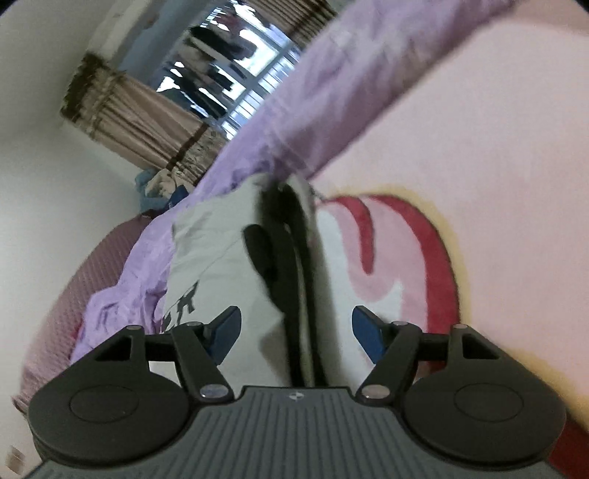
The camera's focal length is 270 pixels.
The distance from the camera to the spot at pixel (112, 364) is 5.6 centimeters.
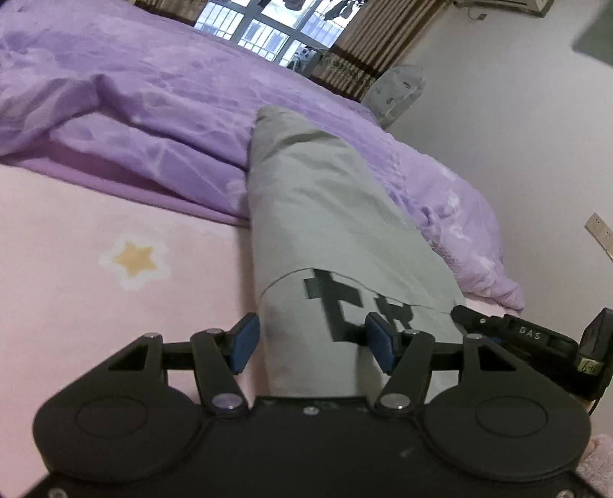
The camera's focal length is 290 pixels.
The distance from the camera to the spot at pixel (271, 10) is 249.5 centimeters.
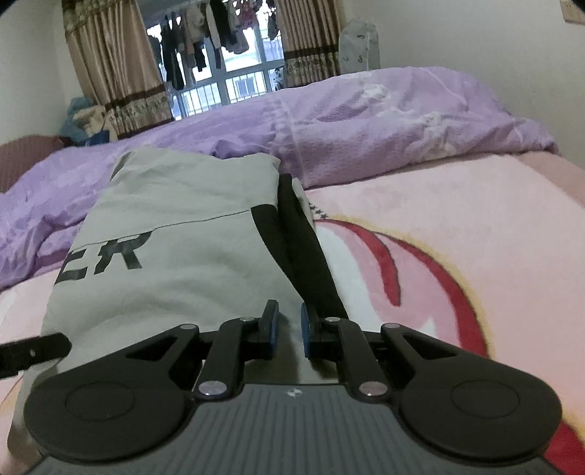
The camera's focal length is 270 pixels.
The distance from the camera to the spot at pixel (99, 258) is 18.6 centimeters.
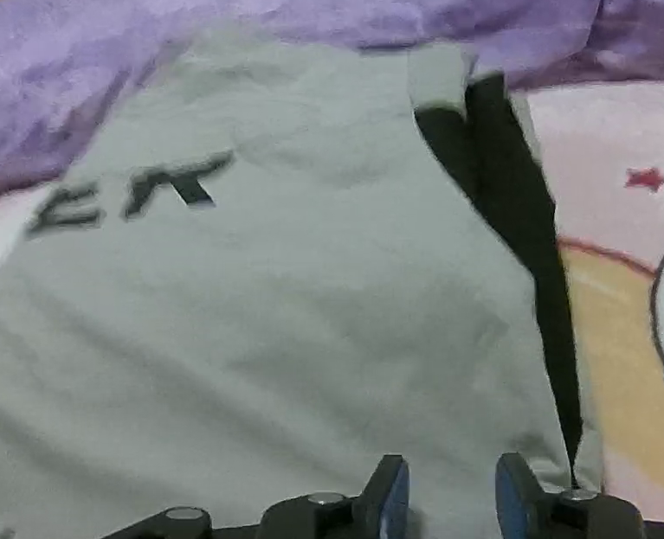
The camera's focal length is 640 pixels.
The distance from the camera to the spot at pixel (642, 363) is 21.1 centimeters.
